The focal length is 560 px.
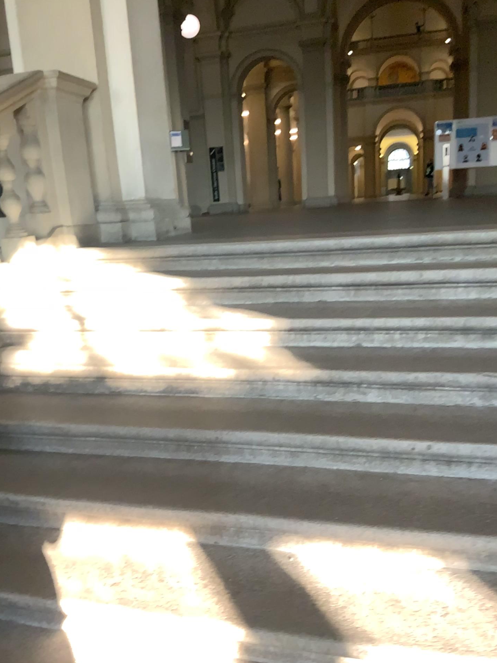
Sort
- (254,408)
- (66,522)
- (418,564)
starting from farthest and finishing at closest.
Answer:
1. (254,408)
2. (66,522)
3. (418,564)

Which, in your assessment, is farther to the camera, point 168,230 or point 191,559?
point 168,230

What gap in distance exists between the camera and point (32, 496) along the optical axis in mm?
1994

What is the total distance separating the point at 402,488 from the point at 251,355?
88 centimetres

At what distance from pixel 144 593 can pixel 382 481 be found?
2.75 ft

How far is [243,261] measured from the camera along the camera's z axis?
2.93 m

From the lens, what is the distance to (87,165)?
145 inches

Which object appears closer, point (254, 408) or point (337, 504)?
point (337, 504)

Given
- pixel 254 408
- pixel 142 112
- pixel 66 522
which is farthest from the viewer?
pixel 142 112

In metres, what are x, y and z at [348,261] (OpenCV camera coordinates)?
(0.50, -0.35, 2.80)

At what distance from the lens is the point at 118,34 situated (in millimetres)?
3726

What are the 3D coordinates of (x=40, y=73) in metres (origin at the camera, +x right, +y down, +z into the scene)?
(-1.19, -1.48, 3.18)

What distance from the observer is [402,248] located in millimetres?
2803

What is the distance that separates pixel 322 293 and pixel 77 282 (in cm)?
139

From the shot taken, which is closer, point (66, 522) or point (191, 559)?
point (191, 559)

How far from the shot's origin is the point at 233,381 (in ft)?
7.66

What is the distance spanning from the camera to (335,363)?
2.31 m

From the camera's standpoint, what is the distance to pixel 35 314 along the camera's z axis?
2.96m

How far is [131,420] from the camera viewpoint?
2.24 metres

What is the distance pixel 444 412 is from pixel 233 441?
0.78 metres

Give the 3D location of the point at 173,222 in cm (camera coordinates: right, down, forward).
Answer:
(-55, -80, 406)

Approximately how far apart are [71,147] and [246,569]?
9.09 ft

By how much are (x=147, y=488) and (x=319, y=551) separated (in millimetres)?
630
